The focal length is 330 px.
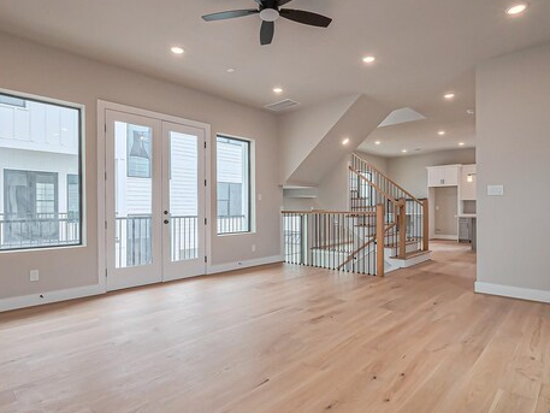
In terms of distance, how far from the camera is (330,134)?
245 inches

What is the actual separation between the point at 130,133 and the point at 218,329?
307cm

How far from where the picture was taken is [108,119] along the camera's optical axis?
433 centimetres

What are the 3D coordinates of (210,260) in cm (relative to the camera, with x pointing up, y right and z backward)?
(-92, -111, -552)

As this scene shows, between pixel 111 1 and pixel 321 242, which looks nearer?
pixel 111 1

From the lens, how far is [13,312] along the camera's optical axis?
136 inches

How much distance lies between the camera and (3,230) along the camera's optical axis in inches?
139

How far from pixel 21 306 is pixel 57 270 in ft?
1.66

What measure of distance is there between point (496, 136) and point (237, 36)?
346 centimetres

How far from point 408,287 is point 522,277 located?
1311 millimetres

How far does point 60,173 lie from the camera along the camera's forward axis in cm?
397

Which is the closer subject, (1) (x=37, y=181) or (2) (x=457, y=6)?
(2) (x=457, y=6)

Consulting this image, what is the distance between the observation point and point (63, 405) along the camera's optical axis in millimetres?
1866

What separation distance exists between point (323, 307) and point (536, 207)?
2827 millimetres

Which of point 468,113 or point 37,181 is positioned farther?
point 468,113

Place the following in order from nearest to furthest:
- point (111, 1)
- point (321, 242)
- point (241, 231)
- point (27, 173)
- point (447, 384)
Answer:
point (447, 384) < point (111, 1) < point (27, 173) < point (241, 231) < point (321, 242)

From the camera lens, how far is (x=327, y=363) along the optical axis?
2.42 meters

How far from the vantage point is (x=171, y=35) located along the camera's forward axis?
3.58m

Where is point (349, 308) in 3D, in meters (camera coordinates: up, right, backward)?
(-1.14, 0.82, -3.69)

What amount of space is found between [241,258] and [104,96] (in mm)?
3431

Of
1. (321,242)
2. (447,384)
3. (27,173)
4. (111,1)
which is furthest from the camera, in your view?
(321,242)

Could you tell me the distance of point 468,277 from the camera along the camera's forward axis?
17.6 feet

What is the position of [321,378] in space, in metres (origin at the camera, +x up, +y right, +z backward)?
(-1.14, 0.31, -2.20)
